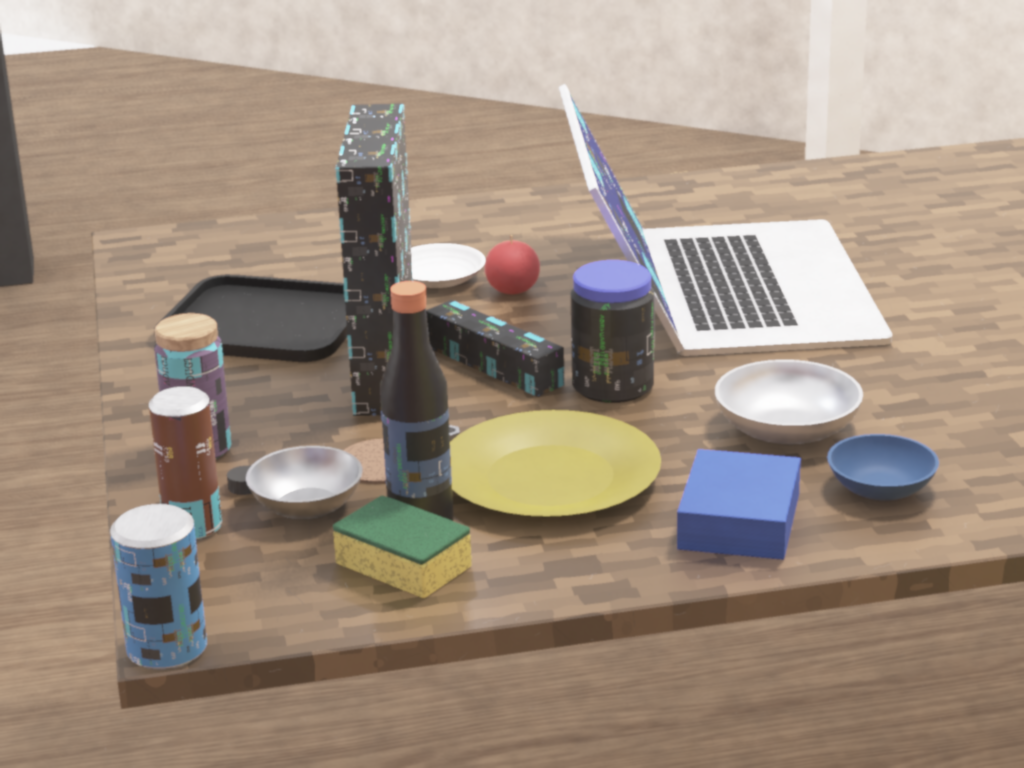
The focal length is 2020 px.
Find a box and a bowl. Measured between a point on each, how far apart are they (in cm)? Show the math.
Box: at (739, 504), depth ≈ 178.4 cm
Bowl: at (304, 480), depth ≈ 191.1 cm
Difference in the image plane ≈ 39.7 cm
Depth difference = 191.1 - 178.4 = 12.7 cm
Straight-line distance = sqrt(difference in the image plane^2 + depth difference^2) = sqrt(39.7^2 + 12.7^2) = 41.7 cm
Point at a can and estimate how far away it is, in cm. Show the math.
Position in the image: (159, 586)
Opposite edges: (149, 505), (169, 668)
Size in the image = sqrt((169 - 149)^2 + (668 - 505)^2) = 164 px
Real size ≈ 13.4 cm
Distance from the camera = focal length * real size / size in the image = 2020 * 13.4 / 164 = 165.0 cm
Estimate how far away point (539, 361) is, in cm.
205.7
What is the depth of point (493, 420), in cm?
198.7
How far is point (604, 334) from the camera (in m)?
2.017
